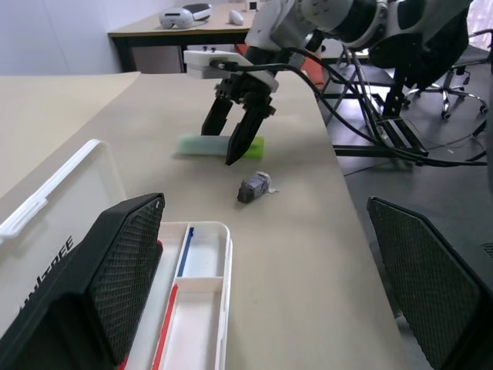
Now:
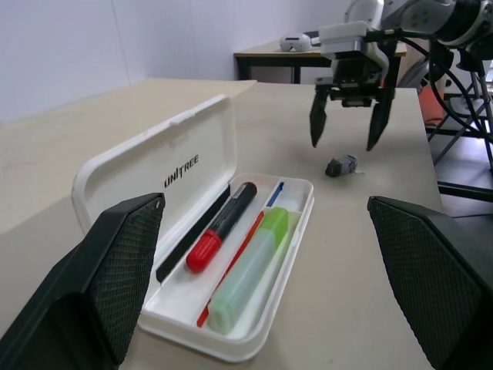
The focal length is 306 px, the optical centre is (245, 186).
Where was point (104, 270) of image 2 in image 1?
on the gripper
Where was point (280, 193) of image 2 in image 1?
[192, 241]
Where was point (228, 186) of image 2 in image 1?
hidden
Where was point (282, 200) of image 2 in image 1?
[195, 249]
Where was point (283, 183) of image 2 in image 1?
[192, 228]
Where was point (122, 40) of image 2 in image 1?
out of view
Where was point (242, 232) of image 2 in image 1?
[153, 315]
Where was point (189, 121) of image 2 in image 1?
[41, 207]
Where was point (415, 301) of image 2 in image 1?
on the gripper
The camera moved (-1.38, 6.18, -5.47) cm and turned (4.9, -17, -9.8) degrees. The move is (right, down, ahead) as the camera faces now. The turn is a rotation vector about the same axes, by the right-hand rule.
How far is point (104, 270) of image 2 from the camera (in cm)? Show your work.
Match in image 1: it moves with the camera, so can't triangulate
Estimated depth ≈ 6.2 cm
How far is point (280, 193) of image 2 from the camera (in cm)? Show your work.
Match in image 1: (192, 241)
Lens distortion: small
Corrected for the turn = (192, 241) rotated by (-4.9, 17, 9.8) degrees = (272, 266)
Shift in y = 266 - 193 = 73 px
Pixels from centre = 266 - 186 = 80 px
Depth = (focal length · move down - pixels from centre · move ahead) / shift = (306 · 6.18 - 80 · (-5.47)) / 73 = (1891.08 - (-437.6)) / 73 = 2328.68 / 73 = 31.9 cm
